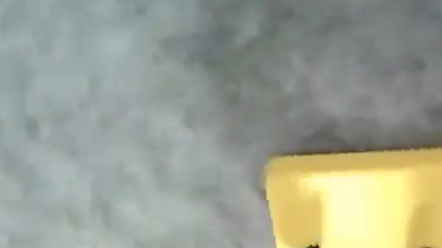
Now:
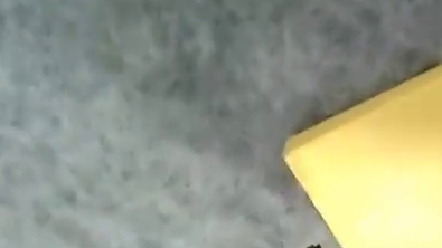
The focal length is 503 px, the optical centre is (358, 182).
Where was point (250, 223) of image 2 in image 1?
[219, 216]
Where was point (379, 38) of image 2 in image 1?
[418, 84]
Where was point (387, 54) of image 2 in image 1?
[420, 101]
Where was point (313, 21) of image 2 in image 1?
[361, 46]
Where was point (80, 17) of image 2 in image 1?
out of view
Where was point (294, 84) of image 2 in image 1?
[319, 98]
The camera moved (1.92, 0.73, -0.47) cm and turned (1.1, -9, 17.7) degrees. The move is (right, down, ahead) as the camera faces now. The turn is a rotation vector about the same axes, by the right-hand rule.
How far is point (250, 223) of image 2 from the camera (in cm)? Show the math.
In image 1: (219, 216)
Lens distortion: small
With the camera's turn undone = (219, 216) rotated by (-1.1, 9, -17.7) degrees = (317, 252)
Parallax in x = 317 - 250 = 67 px
Pixels from centre = 317 - 358 = -41 px
Depth = (focal length * move right - pixels from centre * move ahead) / parallax = (503 * 1.92 - (-41) * (-0.47)) / 67 = (965.76 - 19.27) / 67 = 946.49 / 67 = 14.1 cm
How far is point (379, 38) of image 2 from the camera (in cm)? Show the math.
In image 1: (418, 84)
Lens distortion: small
With the camera's turn undone = (418, 84) rotated by (-1.1, 9, -17.7) degrees = (466, 65)
Parallax in x = 466 - 379 = 87 px
Pixels from centre = 466 - 358 = 108 px
Depth = (focal length * move right - pixels from centre * move ahead) / parallax = (503 * 1.92 - 108 * (-0.47)) / 87 = (965.76 - (-50.76)) / 87 = 1016.52 / 87 = 11.7 cm
